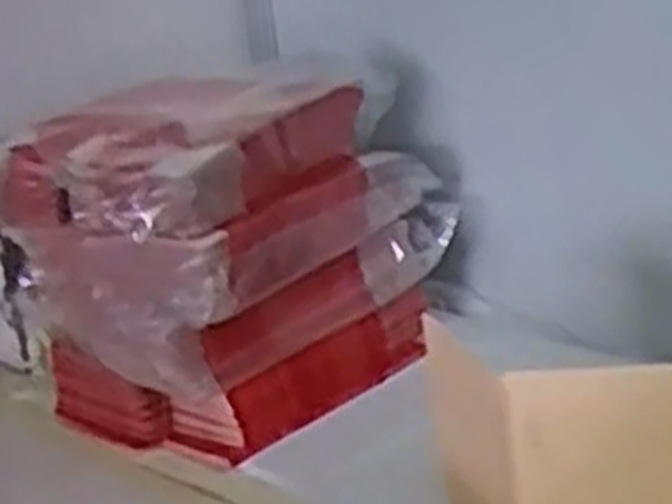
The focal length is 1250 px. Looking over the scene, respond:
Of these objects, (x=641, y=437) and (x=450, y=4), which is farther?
(x=450, y=4)

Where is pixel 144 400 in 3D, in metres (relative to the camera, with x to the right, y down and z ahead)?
(-0.120, 0.093, 0.790)

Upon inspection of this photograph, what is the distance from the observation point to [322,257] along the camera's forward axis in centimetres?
75.9

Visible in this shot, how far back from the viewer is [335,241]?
767mm

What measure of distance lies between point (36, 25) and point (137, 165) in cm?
33.9

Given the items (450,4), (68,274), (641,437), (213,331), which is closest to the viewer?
(641,437)

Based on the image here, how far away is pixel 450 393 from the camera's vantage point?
613 millimetres

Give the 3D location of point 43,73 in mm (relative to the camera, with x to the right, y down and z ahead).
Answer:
(-237, -145, 1027)

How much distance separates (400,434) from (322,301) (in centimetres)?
9.6

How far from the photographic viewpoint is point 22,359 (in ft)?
3.132

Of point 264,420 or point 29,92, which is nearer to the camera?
point 264,420

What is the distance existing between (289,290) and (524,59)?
37.5 centimetres

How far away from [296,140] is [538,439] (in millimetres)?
310

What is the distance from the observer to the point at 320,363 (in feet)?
2.556

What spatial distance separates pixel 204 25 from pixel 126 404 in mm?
487

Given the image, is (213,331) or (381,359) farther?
(381,359)

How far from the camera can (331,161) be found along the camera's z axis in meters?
0.795

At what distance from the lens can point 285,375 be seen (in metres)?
0.762

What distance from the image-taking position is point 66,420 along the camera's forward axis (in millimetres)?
842

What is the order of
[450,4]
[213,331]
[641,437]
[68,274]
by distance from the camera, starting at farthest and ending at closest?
[450,4], [68,274], [213,331], [641,437]

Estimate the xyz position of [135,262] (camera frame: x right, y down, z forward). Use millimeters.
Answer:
(-111, 6, 700)

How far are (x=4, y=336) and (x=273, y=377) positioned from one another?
276mm

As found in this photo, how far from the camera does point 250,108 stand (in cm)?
77.0
